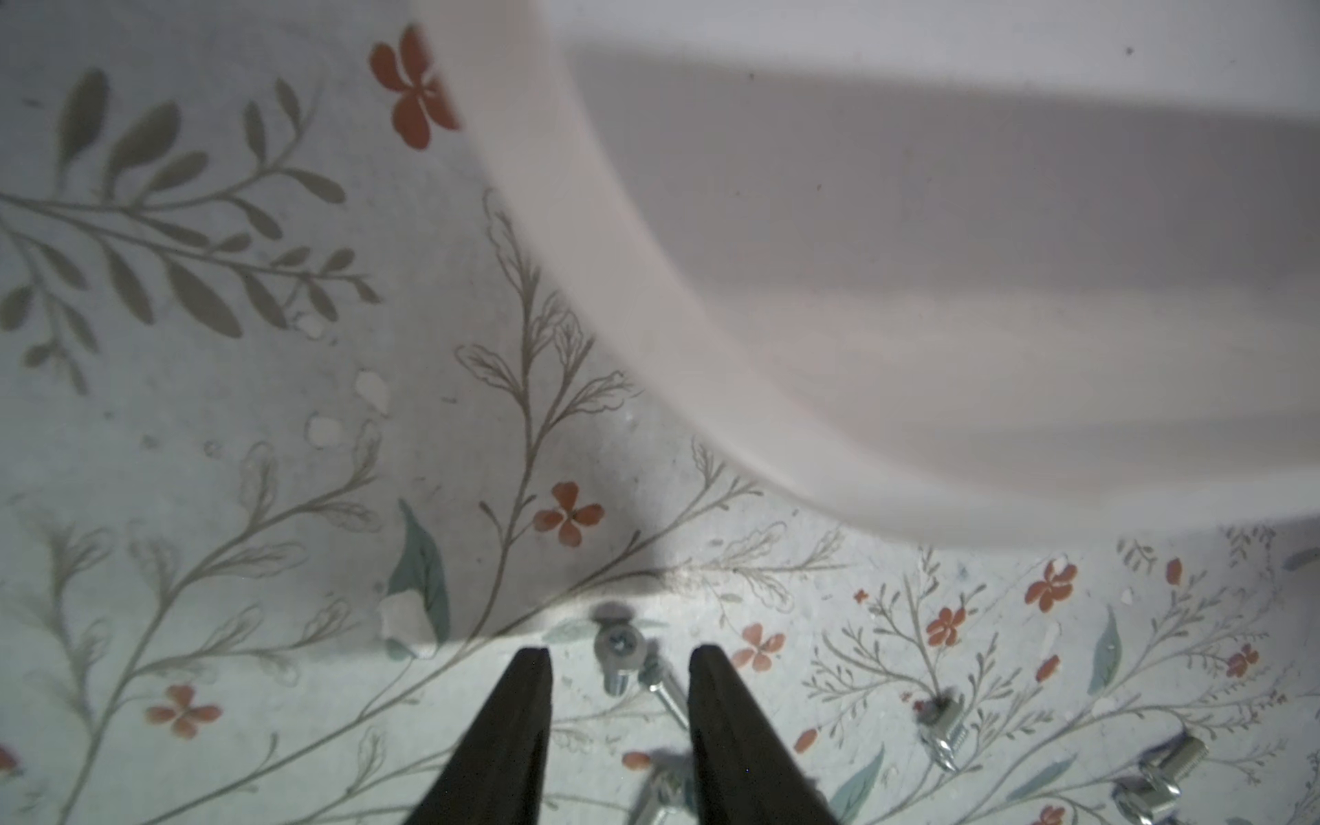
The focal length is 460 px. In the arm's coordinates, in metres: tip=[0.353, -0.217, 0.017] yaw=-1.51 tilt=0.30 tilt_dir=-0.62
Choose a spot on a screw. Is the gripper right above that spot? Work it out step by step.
Screw: at (621, 645)
Spot straight below the gripper: (622, 636)
Offset right in the image ≈ 0.000 m
Offset up in the image ≈ -0.002 m
Image right, in the arm's axes = (cos(yaw), sin(yaw)) = (cos(-1.51), sin(-1.51)) = (0.061, -0.998)
Image up, in the arm's axes = (-sin(yaw), cos(yaw)) = (0.998, 0.061)
Move = offset right × image right + offset up × image up = 0.000 × (0.061, -0.998) + (-0.002) × (0.998, 0.061) = (-0.002, 0.000) m
New position = tip + move = (0.353, -0.217) + (-0.002, 0.000) = (0.351, -0.217) m
Distance to move = √((-0.002)² + 0.000²) = 0.002 m
Lined up (within 0.02 m)? 0.002 < 0.02, so yes
